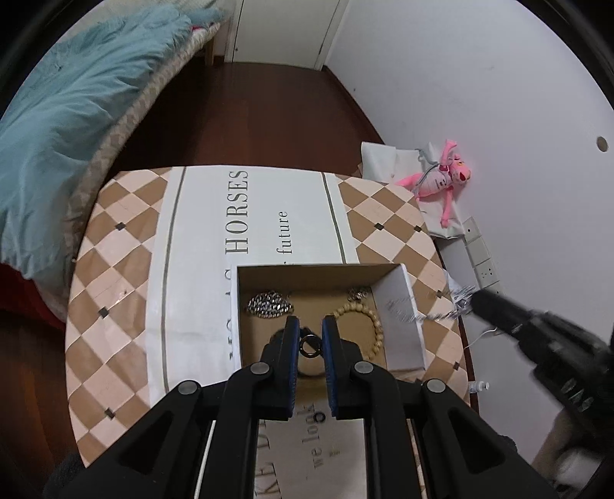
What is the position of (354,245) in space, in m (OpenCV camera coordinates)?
(0.064, -0.022, 0.326)

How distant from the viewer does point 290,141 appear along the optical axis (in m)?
1.079

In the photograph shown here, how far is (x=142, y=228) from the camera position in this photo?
0.825 ft

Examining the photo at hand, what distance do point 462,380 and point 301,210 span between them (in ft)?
1.189

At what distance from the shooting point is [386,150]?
2.876 feet

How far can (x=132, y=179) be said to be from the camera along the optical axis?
10.88 inches

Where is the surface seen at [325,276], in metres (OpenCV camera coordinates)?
(0.017, 0.016, 0.244)

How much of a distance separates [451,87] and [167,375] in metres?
1.201

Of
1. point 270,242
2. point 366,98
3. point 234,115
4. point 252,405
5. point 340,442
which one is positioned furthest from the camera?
point 366,98

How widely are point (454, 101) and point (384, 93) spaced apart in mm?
541

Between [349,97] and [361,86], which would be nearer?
[361,86]

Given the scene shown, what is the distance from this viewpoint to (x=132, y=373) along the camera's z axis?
0.179 meters

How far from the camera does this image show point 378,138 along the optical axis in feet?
3.961

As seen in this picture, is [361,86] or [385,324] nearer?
[385,324]

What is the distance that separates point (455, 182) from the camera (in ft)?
2.300

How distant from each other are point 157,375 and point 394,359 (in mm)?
266

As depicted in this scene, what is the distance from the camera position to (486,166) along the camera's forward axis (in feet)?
1.981
